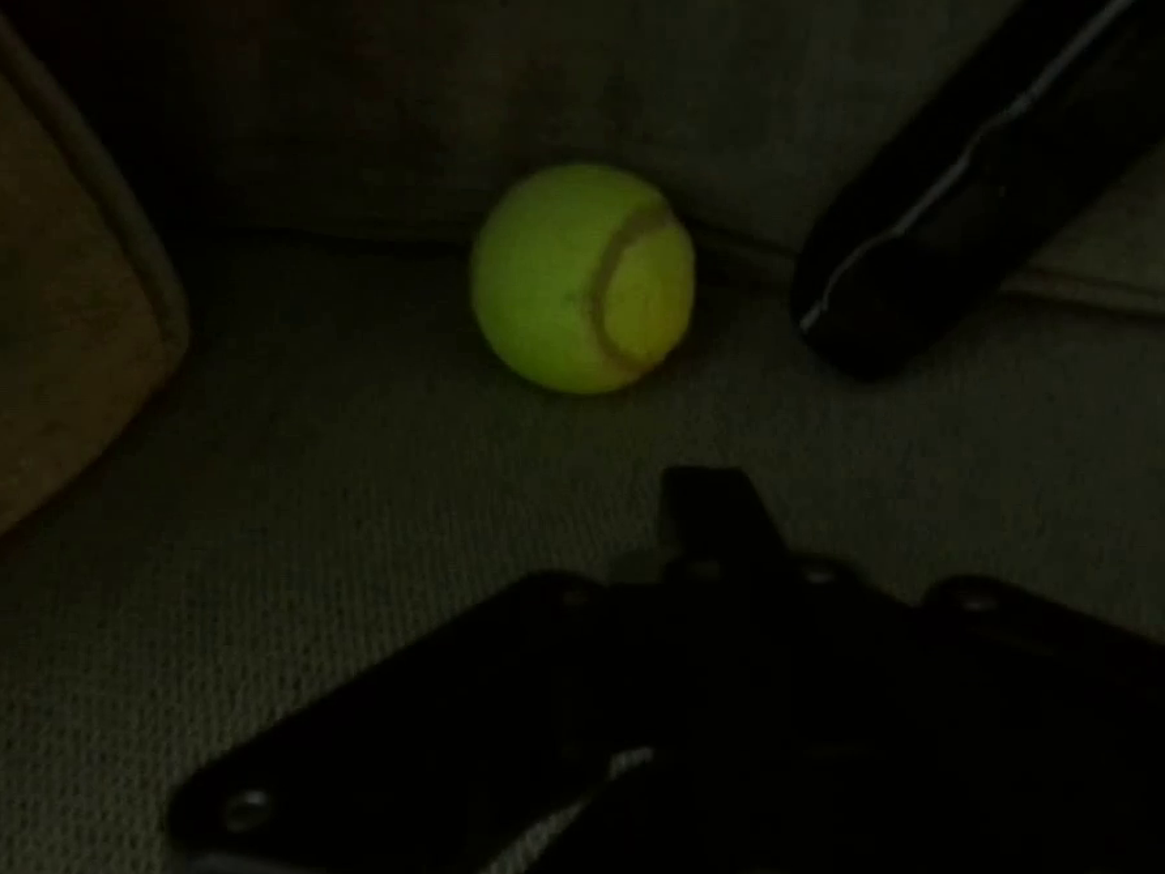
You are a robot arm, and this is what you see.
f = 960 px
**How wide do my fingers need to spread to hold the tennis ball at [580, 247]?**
0.058 m

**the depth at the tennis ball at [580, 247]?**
0.239 m

